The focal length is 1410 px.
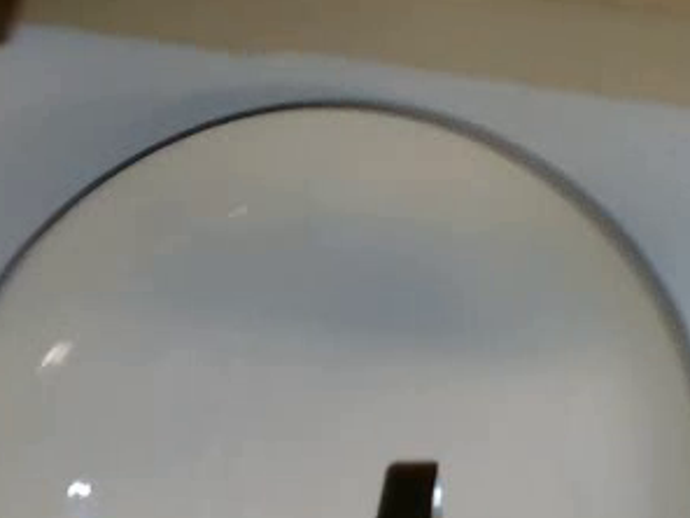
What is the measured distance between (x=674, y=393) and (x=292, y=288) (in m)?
0.101

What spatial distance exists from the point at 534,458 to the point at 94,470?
0.352ft

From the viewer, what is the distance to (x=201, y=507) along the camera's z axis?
1.161 ft

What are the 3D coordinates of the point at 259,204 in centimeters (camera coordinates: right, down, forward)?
(-2.2, -1.4, 36.4)

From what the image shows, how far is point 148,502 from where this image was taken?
1.160 ft

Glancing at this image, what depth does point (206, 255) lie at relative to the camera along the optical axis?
1.190ft

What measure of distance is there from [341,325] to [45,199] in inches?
3.54

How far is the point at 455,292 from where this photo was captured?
1.176 ft

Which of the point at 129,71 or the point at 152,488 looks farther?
the point at 129,71

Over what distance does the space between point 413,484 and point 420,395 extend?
0.192 metres

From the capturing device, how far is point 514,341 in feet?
1.154

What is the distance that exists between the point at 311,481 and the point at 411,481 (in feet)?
0.636

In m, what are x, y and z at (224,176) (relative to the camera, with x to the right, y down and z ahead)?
(-0.030, -0.021, 0.359)

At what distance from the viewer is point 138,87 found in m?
0.396

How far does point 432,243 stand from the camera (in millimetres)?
362

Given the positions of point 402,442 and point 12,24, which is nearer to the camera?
point 402,442

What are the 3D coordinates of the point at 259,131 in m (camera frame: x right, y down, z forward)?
(-0.021, -0.032, 0.360)

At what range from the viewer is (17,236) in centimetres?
38.8

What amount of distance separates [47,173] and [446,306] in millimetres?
116

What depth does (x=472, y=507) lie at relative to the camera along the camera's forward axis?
13.52 inches
